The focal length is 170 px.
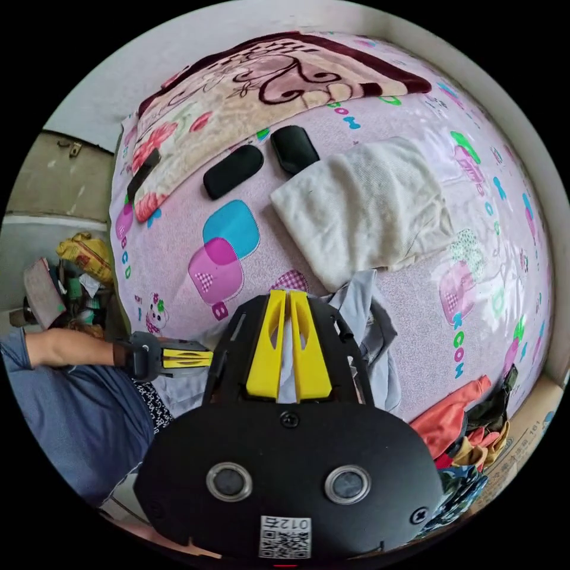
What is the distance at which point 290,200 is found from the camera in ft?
0.922

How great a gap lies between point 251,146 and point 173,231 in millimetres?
299

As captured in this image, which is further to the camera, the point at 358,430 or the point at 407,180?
the point at 407,180

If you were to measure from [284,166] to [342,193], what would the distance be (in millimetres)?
147

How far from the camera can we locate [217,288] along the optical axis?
36.5 cm

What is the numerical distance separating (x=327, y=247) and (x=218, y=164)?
1.063ft

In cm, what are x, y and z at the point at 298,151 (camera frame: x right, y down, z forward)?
(2.6, -29.6, 28.7)

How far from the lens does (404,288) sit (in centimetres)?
29.5

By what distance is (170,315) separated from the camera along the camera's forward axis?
39.2cm

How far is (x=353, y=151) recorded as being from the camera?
224mm

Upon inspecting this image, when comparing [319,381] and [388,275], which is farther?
[388,275]

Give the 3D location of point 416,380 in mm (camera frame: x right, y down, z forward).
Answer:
(326, 228, 300)

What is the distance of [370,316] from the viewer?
0.288m

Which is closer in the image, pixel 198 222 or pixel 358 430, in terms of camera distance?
pixel 358 430

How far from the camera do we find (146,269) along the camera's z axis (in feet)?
1.333

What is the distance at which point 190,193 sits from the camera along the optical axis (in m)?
0.363

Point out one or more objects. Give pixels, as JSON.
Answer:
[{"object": "floor", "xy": [13, 301]}]

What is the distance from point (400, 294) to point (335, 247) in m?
0.172
